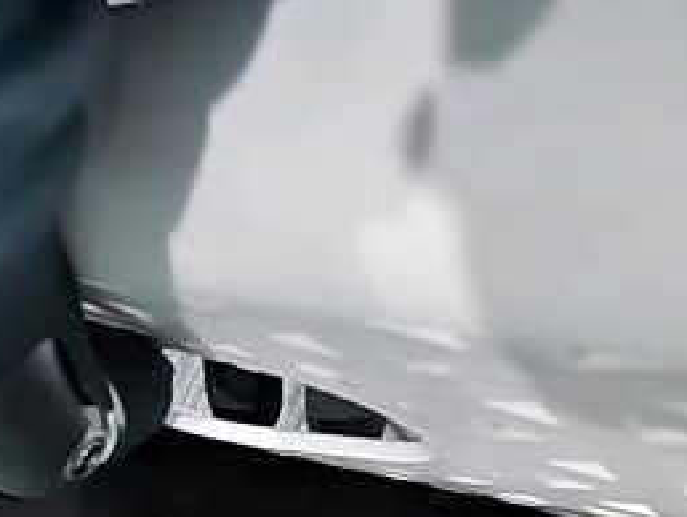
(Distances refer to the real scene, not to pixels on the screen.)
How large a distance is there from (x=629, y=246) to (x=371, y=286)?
0.058 ft

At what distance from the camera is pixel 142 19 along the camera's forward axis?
0.215 ft

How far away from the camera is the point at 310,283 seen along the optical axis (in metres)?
0.064

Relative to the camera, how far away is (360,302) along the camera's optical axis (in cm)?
6.2

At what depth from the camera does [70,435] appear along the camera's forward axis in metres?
0.086

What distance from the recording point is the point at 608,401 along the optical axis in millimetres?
67

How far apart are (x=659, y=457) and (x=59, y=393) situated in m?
0.059

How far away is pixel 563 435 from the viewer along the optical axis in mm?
84

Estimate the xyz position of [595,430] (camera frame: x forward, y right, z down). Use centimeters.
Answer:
(7.8, 2.3, 1.6)

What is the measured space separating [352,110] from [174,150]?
0.015 m

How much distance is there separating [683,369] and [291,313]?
0.029 metres

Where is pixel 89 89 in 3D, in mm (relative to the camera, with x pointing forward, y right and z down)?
(63, -19, -12)

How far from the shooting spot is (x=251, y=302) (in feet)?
0.224

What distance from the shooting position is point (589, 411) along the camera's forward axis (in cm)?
7.2

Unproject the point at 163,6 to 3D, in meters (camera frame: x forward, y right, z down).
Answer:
(0.066, -0.013, -0.018)

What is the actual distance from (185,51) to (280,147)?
0.034 feet

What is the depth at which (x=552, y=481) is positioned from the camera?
0.111 metres
